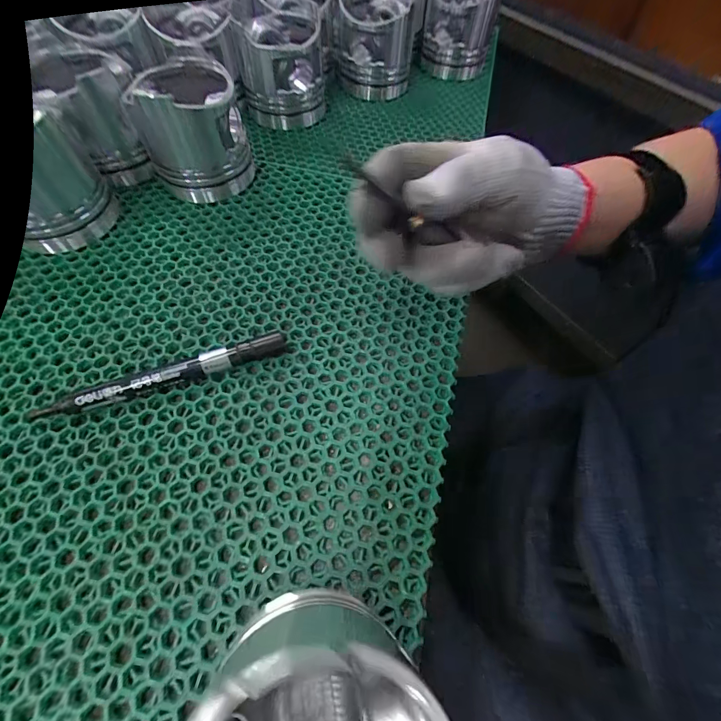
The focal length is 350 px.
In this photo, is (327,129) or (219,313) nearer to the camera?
(219,313)

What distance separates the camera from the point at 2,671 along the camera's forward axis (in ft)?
0.561

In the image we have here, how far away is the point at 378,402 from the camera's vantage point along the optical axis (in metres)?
0.248

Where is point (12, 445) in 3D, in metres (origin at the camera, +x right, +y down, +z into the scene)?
(-0.219, 0.054, 0.222)

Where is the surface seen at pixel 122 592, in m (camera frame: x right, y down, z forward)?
(-0.127, 0.124, 0.188)

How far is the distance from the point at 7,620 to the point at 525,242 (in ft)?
1.139

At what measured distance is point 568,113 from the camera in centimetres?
88.7

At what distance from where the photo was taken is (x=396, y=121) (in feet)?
1.391

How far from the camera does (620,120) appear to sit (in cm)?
96.4

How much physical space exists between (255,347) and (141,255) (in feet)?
0.489

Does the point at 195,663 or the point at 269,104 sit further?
the point at 269,104

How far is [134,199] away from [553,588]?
0.474m

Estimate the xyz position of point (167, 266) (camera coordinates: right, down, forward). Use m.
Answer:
(-0.162, -0.079, 0.295)

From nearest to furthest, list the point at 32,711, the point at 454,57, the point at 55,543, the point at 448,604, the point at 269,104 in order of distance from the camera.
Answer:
the point at 32,711 → the point at 55,543 → the point at 448,604 → the point at 269,104 → the point at 454,57

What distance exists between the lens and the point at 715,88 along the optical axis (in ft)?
3.061

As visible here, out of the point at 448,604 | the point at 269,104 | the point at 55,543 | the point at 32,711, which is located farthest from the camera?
the point at 269,104

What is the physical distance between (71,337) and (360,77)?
423 mm

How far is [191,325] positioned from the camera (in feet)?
0.885

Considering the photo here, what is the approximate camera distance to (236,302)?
0.923 feet

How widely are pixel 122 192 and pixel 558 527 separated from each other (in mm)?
471

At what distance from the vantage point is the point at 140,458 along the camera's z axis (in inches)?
8.73

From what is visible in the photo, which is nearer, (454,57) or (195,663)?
(195,663)

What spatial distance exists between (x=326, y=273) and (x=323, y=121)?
0.788ft
